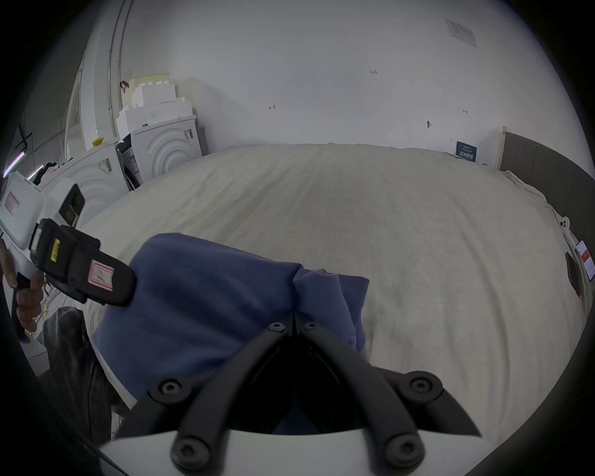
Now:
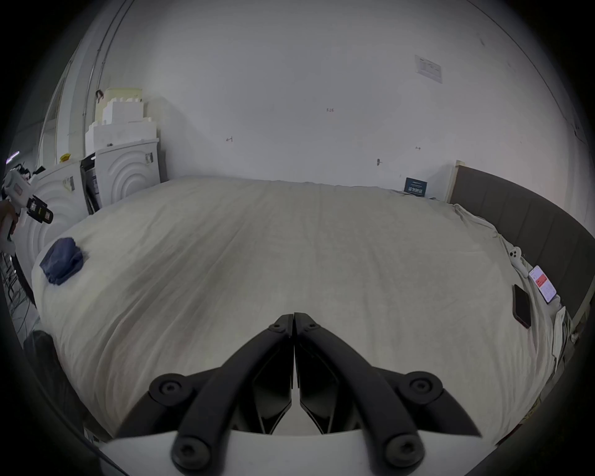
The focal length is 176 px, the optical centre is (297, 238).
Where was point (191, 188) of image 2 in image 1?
[239, 154]
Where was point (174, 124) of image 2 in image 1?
[210, 100]
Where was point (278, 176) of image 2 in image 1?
[327, 140]
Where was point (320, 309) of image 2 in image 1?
[428, 242]
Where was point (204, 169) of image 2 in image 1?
[247, 139]
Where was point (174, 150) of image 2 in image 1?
[213, 125]
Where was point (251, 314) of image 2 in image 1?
[357, 246]
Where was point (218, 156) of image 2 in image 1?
[262, 125]
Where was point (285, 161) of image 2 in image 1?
[334, 124]
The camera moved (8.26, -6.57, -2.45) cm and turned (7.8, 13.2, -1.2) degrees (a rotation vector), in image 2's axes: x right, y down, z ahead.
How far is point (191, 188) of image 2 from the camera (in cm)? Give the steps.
Same point in image 1: (239, 154)
Lens distortion: too large to triangulate
Depth ≈ 75.6 cm
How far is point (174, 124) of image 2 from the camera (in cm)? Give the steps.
Same point in image 1: (210, 100)
Lens distortion: too large to triangulate
Depth ≈ 94.9 cm
